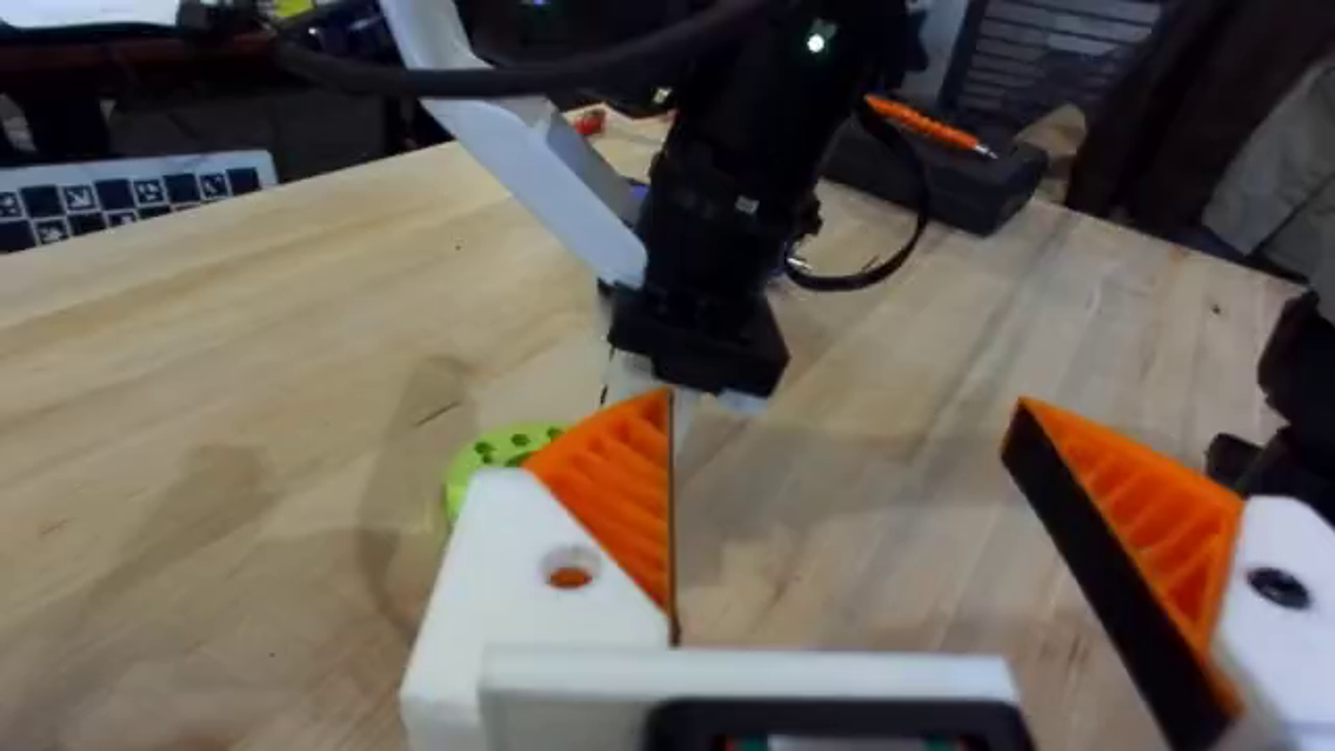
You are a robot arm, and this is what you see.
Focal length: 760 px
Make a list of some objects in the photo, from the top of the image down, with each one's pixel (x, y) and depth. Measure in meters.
1. orange pen: [900, 113], 0.813 m
2. small red object: [593, 122], 0.853 m
3. black box: [973, 192], 0.744 m
4. black and white checkered board: [55, 203], 1.268 m
5. lime green plastic object: [505, 447], 0.389 m

